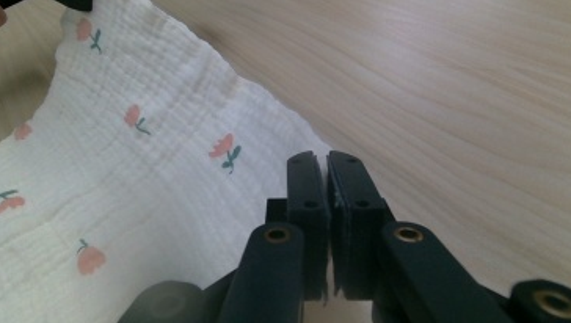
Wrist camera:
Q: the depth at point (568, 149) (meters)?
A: Depth: 0.170 m.
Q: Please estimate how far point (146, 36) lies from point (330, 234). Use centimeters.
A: Roughly 19.5 cm in a straight line.
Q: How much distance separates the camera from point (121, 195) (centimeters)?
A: It's about 20.6 cm away.
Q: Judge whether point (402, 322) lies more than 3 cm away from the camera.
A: Yes
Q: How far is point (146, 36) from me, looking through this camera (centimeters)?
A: I'd say 22.1 cm.
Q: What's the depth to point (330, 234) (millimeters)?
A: That's 88 mm.
